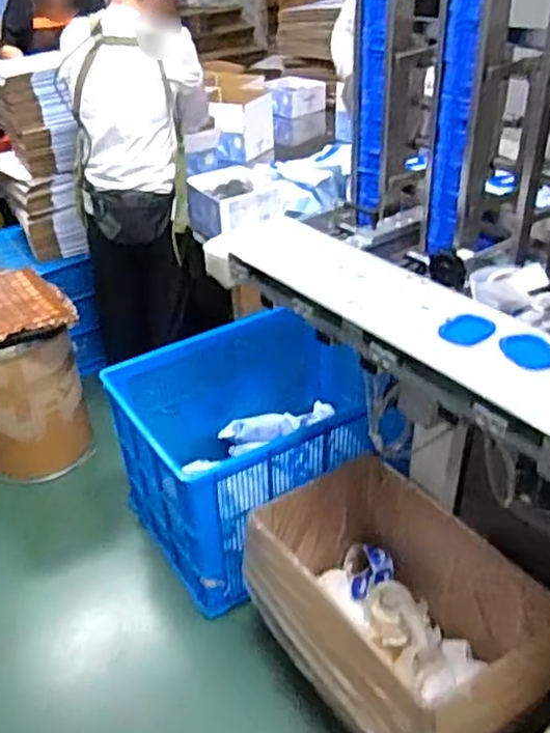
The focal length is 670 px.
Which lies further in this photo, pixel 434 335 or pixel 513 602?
pixel 513 602

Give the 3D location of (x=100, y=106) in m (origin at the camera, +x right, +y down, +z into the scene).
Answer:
(-0.492, -0.727, 1.869)

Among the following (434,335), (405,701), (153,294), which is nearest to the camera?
(434,335)

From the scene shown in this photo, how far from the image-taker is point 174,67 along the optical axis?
1954 mm

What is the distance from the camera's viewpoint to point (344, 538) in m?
1.758

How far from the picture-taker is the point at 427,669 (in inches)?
62.24

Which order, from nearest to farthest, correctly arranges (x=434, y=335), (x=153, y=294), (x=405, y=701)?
(x=434, y=335), (x=405, y=701), (x=153, y=294)

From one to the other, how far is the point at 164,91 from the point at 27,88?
60.1 centimetres

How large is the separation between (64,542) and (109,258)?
964 mm

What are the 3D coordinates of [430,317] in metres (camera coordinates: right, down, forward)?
(0.233, -0.073, 1.078)

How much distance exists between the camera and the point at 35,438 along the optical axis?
2074 mm

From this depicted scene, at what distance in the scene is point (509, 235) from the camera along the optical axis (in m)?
1.235

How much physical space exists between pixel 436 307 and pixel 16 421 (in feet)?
4.649

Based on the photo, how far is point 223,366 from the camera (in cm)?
204.5

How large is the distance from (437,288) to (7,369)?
1293 mm

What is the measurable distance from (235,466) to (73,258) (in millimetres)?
1178

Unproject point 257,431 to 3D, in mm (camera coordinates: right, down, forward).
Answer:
(-58, 205, 2096)

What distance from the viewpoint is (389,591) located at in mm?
1687

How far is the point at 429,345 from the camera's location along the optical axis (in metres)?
1.024

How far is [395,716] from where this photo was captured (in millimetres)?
1201

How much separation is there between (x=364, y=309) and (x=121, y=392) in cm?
96.4

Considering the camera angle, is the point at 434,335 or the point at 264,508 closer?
the point at 434,335

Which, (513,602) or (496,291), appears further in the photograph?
(513,602)
